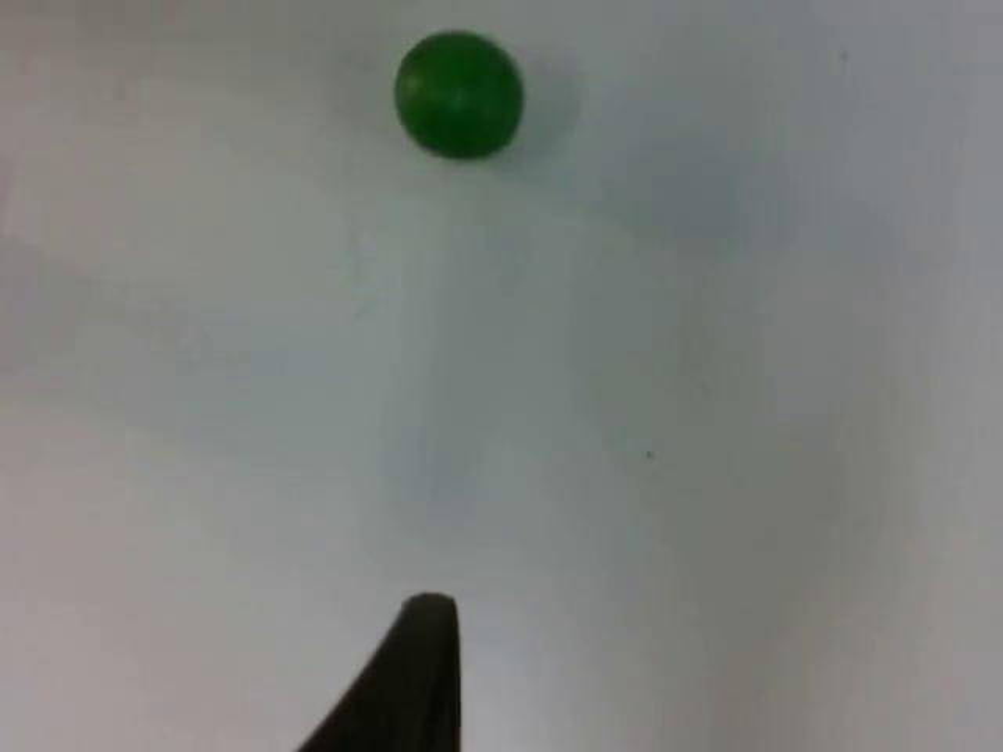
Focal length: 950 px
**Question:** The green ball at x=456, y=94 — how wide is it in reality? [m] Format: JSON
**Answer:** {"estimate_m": 0.046}

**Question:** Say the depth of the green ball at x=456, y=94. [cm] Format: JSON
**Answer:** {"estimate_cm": 32.4}

